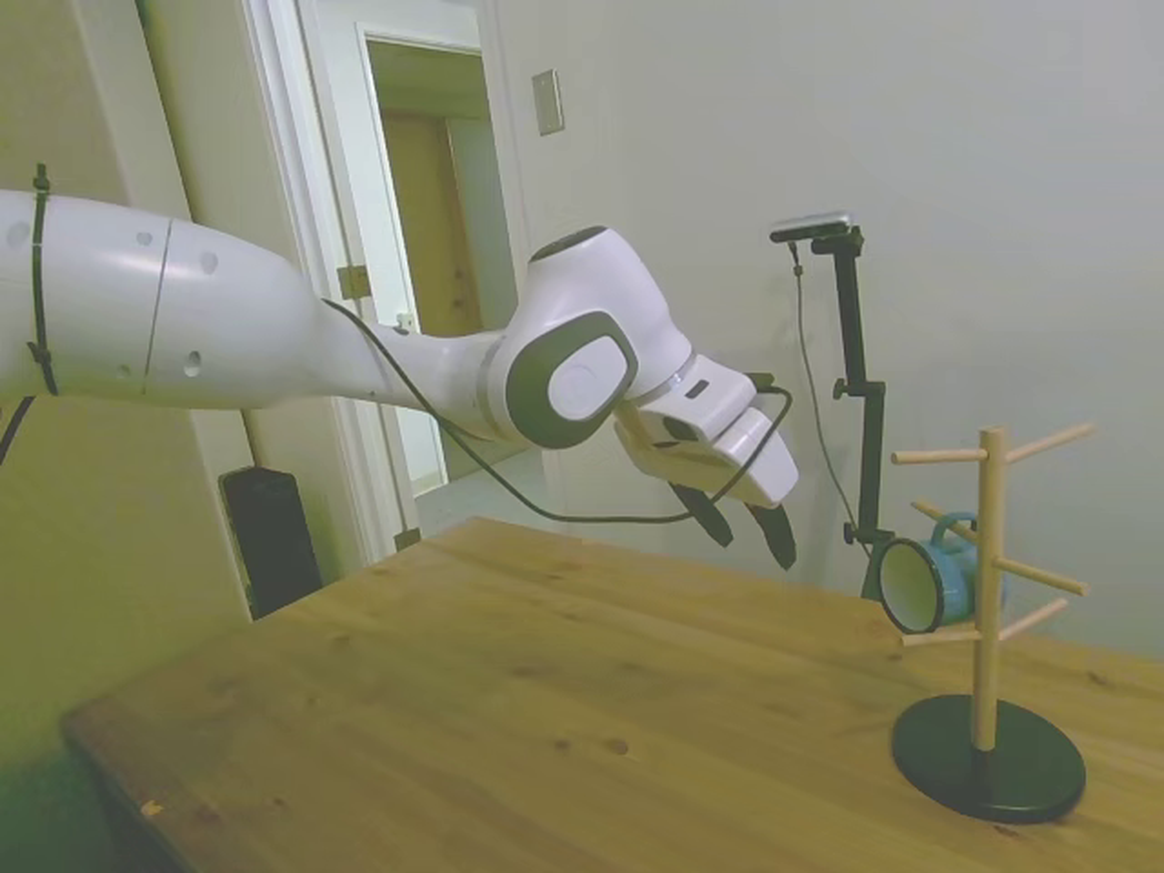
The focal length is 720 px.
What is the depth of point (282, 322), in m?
0.417
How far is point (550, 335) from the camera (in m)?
0.514
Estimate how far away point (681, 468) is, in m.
0.652
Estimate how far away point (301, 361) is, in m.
0.441
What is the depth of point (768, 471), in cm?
55.8
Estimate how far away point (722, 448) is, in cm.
55.1
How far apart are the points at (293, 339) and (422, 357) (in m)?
0.162
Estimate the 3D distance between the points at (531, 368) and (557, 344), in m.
0.025
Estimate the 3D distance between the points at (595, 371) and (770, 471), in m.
0.161
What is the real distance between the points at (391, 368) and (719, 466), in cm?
27.7
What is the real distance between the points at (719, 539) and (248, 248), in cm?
50.1
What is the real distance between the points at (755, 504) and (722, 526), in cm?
12.2
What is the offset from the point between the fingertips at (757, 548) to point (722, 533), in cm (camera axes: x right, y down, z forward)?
-2.8, -1.0, 2.9
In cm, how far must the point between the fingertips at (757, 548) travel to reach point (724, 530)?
4.2
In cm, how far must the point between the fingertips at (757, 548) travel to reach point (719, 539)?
4.3
